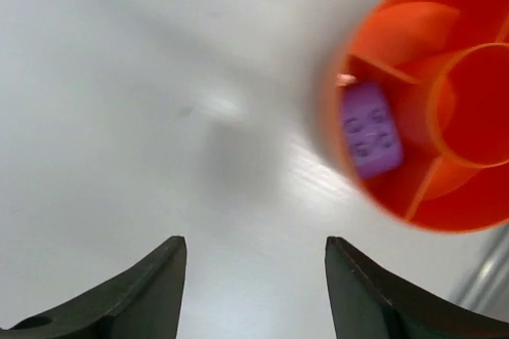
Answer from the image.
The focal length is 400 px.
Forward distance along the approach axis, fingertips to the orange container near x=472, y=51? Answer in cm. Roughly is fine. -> 10 centimetres
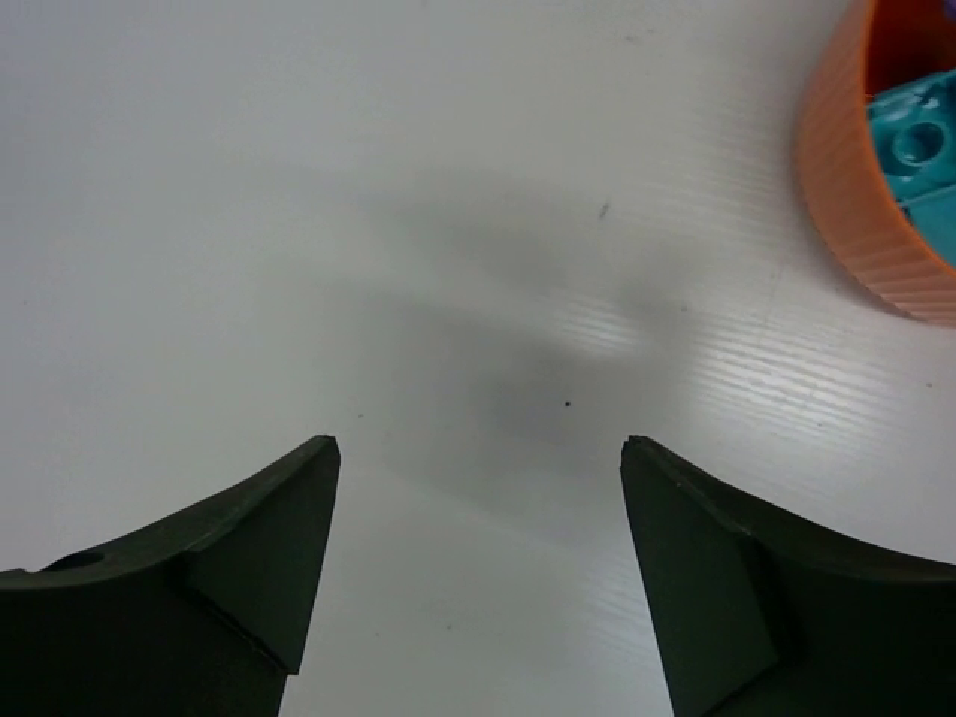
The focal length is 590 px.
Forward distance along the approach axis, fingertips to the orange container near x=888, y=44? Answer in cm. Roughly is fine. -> 11 centimetres
